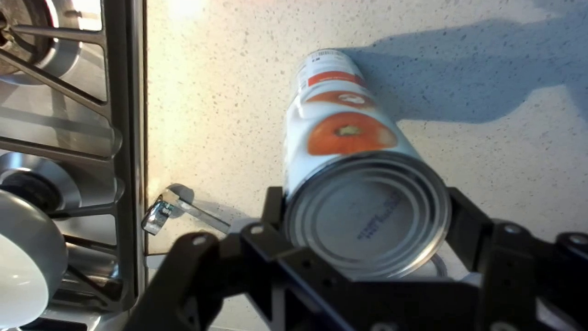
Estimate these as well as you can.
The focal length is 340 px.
| foreground pick, the pumpkin can at column 347, row 134 vs the spot at pixel column 383, row 287 | the spot at pixel column 383, row 287 |
| depth margin the spot at pixel column 265, row 155 over the spot at pixel column 110, row 88 | 3.4 inches |
| larger camera distance the spot at pixel column 82, row 310 or the spot at pixel column 131, row 43 | the spot at pixel column 82, row 310 |
| straight-line distance the spot at pixel column 131, row 43 to the pumpkin can at column 347, row 134 | 10.5 inches |
| the spot at pixel column 305, row 69 z-depth | 11.5 inches |
| the spot at pixel column 38, row 293 observed depth | 14.4 inches |
